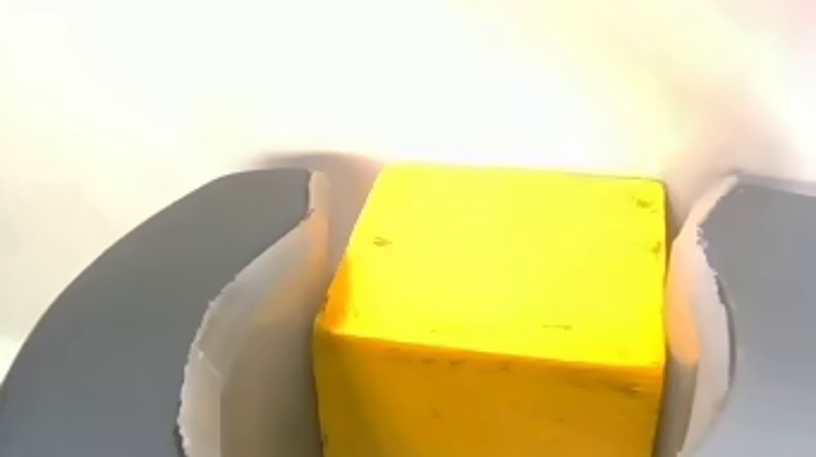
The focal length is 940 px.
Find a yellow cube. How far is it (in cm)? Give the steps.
Pixel: (491, 319)
Edge pixels: (314, 355), (664, 355)
Size in pixels = 664 − 314 = 350 px
True size ≈ 3.9 cm
Distance from the camera = focal length × true size / size in pixels = 940 × 3.9 / 350 = 10.5 cm
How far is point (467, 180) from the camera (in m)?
0.133
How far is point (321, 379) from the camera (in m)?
0.112
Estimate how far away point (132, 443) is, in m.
0.078
